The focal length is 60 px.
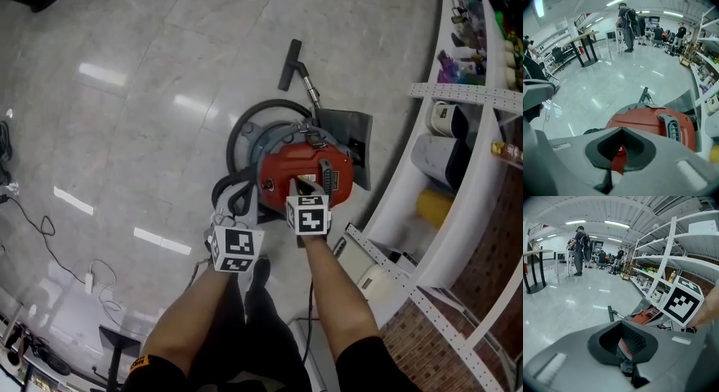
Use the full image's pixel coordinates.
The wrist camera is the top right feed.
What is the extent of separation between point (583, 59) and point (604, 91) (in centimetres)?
222.9

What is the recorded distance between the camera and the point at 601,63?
4.107ft

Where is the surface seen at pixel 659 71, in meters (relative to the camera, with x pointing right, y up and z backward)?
(0.699, 0.497, -0.896)

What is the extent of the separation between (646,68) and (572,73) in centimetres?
185.5

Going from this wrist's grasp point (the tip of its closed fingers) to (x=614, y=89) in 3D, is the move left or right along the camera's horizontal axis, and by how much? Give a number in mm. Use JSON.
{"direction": "left", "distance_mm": 86}

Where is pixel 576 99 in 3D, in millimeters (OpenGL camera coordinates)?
(-652, -18, -743)

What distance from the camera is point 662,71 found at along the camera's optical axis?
89.3 cm

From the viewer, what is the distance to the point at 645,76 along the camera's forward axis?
0.835 meters

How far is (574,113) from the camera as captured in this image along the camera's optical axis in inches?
24.63

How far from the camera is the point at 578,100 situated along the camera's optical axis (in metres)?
0.729

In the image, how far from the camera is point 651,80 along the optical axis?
780 mm

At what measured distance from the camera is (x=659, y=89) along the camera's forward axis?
0.680 metres

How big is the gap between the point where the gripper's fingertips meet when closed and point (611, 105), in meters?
0.536

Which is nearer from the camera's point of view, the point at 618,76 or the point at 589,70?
the point at 618,76

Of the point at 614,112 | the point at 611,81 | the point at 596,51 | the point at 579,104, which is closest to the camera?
the point at 614,112

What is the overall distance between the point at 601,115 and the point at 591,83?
59.7cm

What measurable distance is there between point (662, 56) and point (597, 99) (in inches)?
83.28

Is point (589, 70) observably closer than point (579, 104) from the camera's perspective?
No

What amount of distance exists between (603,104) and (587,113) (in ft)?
0.741

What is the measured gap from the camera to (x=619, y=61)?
1.208m

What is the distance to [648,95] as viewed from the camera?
58.8 centimetres

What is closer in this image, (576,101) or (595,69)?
(576,101)

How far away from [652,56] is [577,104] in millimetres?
1999

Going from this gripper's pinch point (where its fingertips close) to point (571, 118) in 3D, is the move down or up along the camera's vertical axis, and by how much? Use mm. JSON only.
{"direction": "down", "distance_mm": 201}

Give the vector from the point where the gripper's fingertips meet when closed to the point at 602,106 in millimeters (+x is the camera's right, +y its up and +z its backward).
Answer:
(-203, -42, -530)

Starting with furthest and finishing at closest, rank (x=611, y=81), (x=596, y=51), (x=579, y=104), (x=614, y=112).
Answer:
(x=596, y=51)
(x=611, y=81)
(x=579, y=104)
(x=614, y=112)

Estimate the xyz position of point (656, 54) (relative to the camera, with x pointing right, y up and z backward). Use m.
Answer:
(1.145, 1.435, -1.427)
